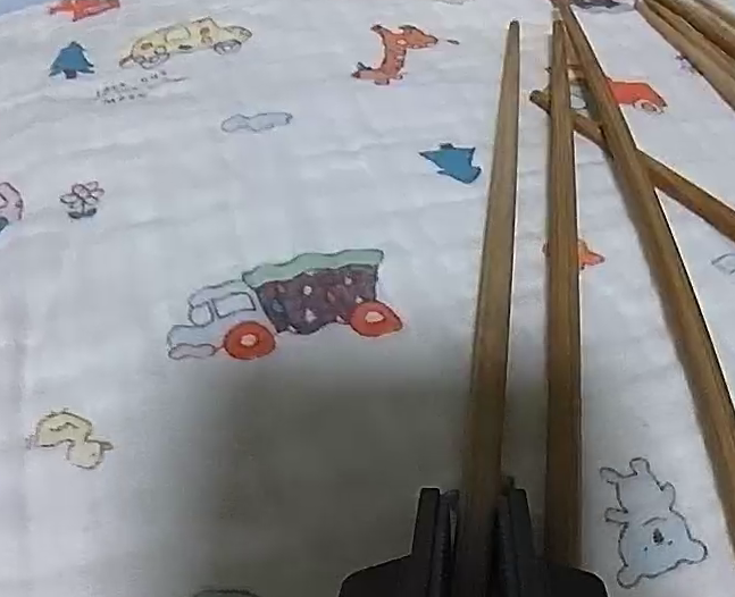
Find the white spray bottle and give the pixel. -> No white spray bottle in view.
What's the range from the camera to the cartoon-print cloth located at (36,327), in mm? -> 162
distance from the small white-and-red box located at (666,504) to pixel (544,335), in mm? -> Not visible.
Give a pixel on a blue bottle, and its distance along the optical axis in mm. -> No blue bottle in this image.
